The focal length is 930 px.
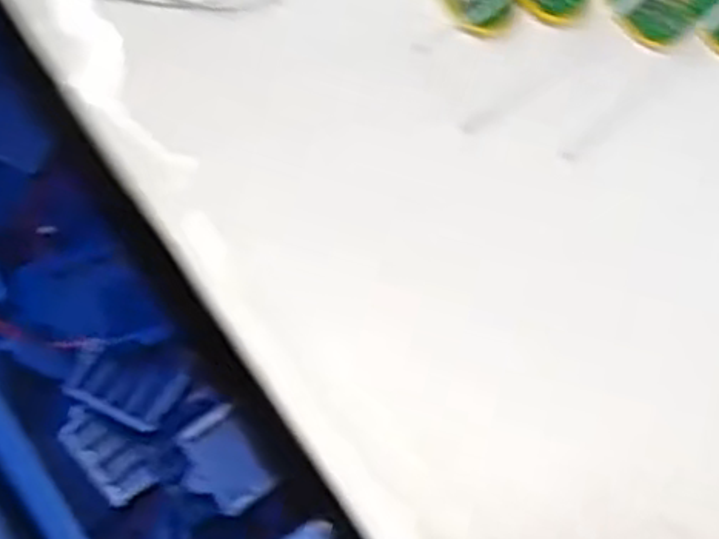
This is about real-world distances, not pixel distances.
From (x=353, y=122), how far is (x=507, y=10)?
0.342ft

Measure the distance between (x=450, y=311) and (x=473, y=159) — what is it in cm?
8.0

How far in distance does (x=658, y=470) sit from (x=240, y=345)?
0.636 ft

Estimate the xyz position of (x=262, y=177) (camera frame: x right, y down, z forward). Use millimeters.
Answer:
(-45, -46, 460)

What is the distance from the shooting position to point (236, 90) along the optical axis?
0.480 m

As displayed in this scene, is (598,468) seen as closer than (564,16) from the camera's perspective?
Yes

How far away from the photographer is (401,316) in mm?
443

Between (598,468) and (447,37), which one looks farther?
(447,37)

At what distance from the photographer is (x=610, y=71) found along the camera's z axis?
18.79 inches

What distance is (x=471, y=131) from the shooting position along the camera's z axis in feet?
1.549

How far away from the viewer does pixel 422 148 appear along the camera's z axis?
1.539ft

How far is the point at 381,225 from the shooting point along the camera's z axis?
17.96 inches

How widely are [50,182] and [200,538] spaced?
307mm

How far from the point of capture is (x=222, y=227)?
452 mm

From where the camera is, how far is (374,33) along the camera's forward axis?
19.45 inches

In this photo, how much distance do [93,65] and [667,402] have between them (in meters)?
0.326

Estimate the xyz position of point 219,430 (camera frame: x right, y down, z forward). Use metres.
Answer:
(-0.091, 0.105, 0.670)

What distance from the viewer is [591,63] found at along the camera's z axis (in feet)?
1.569

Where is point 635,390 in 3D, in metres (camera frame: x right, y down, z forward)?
(0.128, 0.055, 0.428)

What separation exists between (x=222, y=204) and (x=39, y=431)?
330 millimetres
